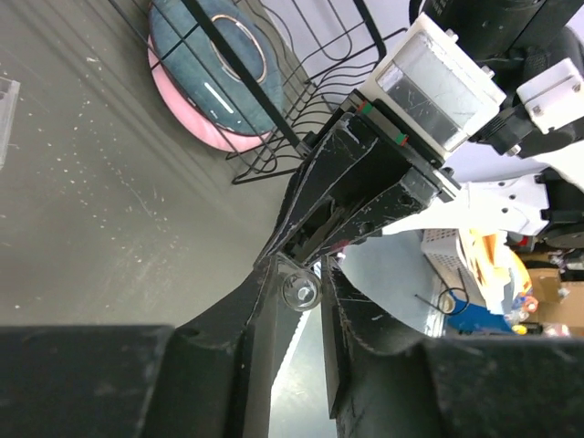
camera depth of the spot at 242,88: 0.437 metres.
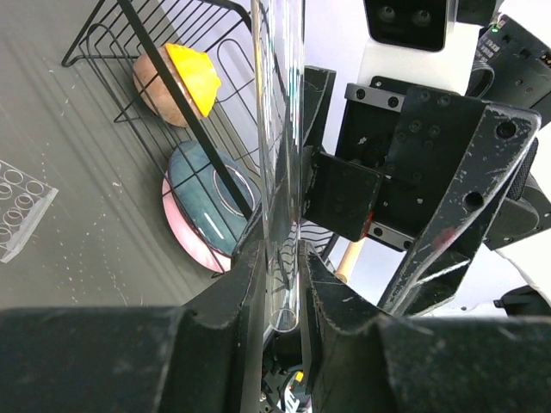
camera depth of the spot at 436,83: 0.177 metres.
